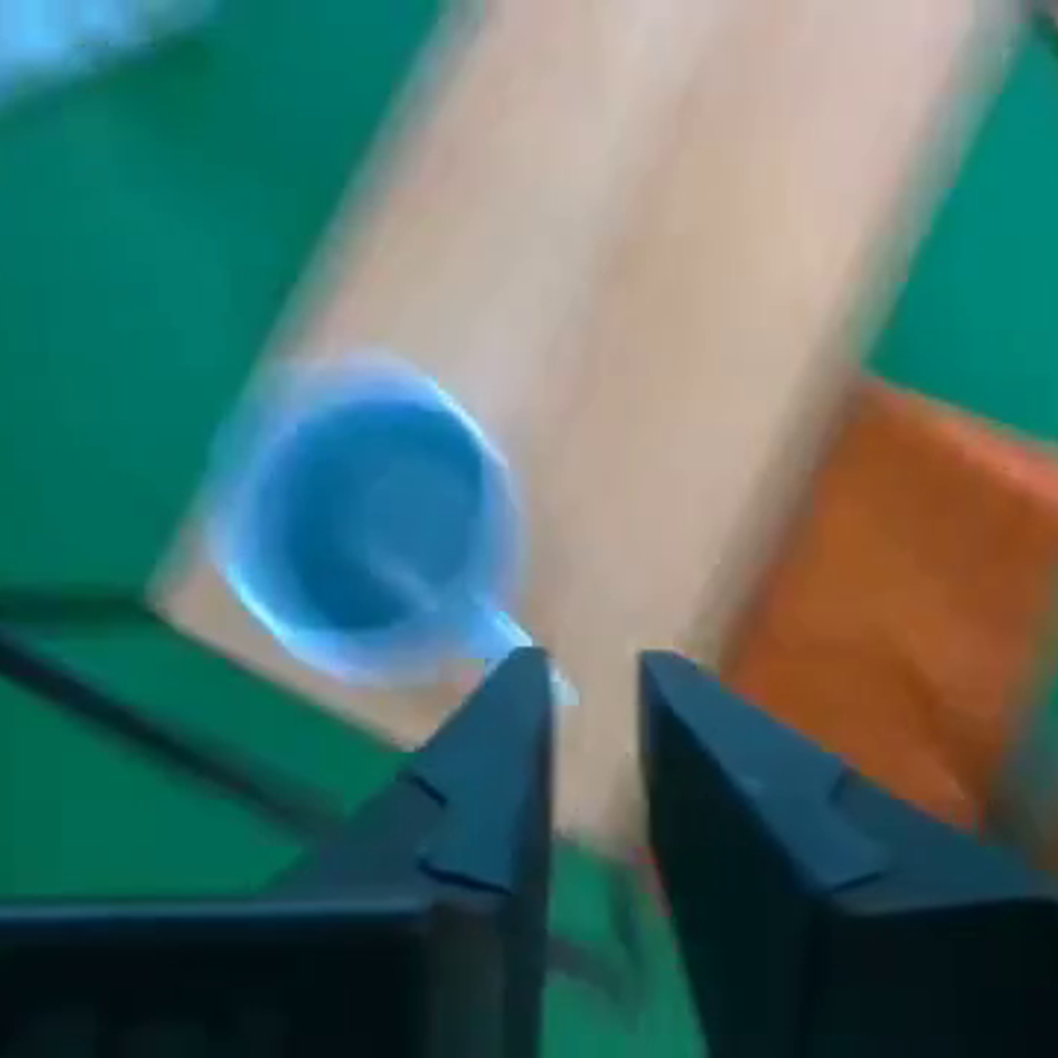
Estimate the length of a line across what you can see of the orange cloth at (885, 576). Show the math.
Real span ≈ 12.2 cm
Edge pixels: (789, 529), (1050, 659)
Span in the image = √((1050 - 789)² + (659 - 529)²) = 292 px
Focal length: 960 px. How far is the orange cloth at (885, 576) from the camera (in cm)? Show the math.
Depth = focal length · real span / span in the image = 960 · 12.2 / 292 = 40.1 cm
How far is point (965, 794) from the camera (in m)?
0.391
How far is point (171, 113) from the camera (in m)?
0.439
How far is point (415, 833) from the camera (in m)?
0.065
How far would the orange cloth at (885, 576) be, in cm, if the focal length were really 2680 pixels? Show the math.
Depth = focal length · real span / span in the image = 2680 · 12.2 / 292 = 112.0 cm
